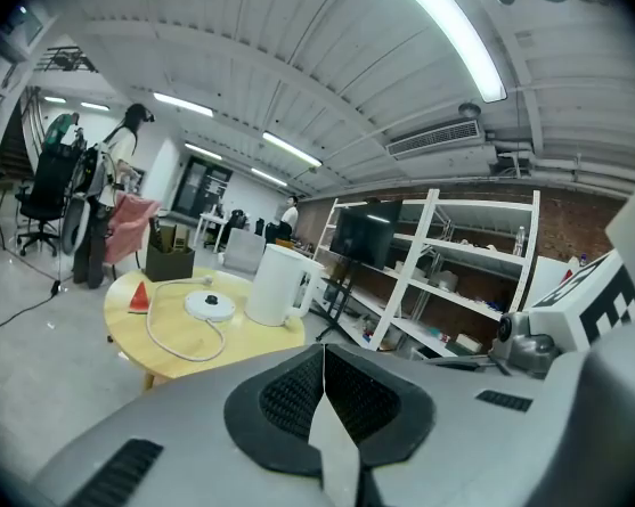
kettle in view:
Yes
lens-to-pixel x=423, y=146 distance (m):
1.71
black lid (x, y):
Not visible
